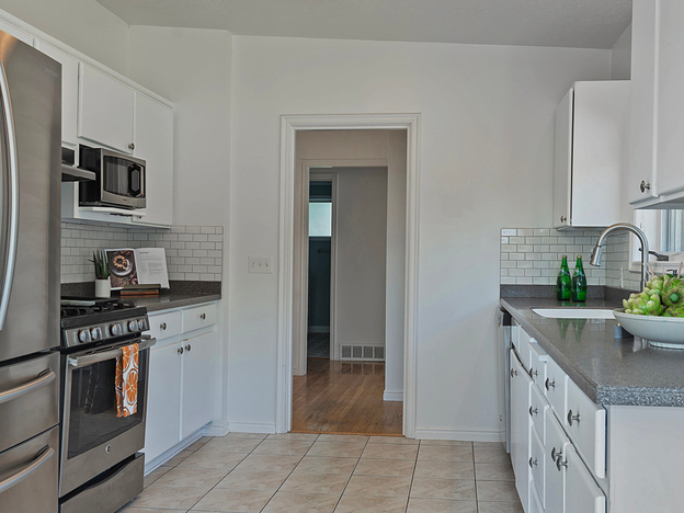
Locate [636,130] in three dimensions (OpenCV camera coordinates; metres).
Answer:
(1.01, -0.43, 2.20)

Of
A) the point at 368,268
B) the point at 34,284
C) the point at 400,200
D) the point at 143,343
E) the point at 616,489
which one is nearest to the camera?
the point at 616,489

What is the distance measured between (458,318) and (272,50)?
2.10 metres

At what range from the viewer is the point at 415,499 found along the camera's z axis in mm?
3073

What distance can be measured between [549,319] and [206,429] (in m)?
2.45

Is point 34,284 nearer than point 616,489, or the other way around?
point 616,489

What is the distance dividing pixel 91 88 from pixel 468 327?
100 inches

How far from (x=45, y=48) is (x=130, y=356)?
1.39 m

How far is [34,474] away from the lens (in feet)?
6.25

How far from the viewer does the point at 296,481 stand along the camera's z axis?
3314mm

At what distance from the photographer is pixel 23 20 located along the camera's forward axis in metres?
3.17

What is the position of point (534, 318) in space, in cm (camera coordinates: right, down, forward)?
(79, 25, 264)

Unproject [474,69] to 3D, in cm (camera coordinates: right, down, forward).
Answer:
(85, -119, 418)

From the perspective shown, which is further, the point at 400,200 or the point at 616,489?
the point at 400,200

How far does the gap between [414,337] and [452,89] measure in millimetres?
1604

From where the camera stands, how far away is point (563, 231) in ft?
13.3

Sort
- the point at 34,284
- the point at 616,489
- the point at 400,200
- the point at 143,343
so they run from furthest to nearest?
1. the point at 400,200
2. the point at 143,343
3. the point at 34,284
4. the point at 616,489

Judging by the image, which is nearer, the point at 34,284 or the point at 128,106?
the point at 34,284

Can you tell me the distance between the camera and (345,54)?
4247mm

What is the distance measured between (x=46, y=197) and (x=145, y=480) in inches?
74.0

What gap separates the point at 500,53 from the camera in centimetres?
417

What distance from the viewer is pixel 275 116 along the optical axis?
4.29 metres

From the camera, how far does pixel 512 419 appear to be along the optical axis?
10.4 feet
